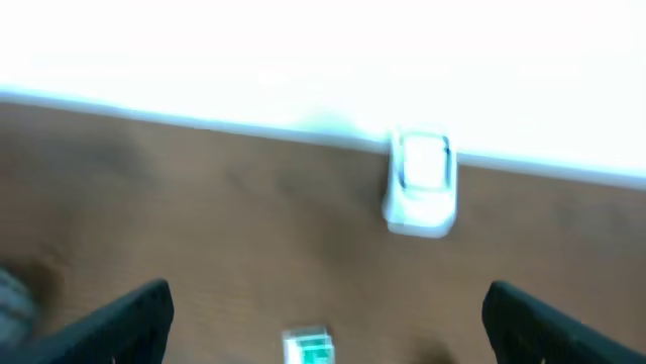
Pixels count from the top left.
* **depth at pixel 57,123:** 530 millimeters
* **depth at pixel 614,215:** 521 millimeters
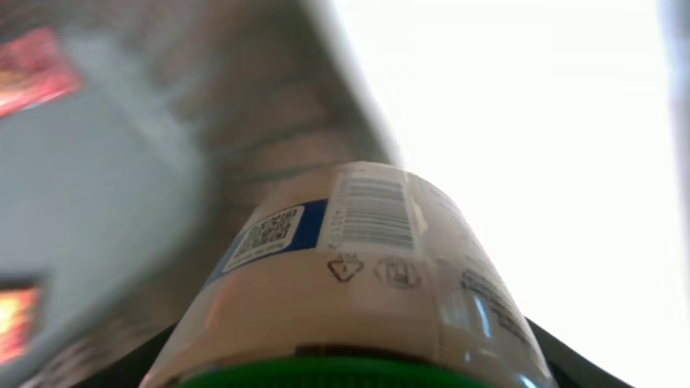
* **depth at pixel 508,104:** 449 millimeters
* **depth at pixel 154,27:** 297 millimeters
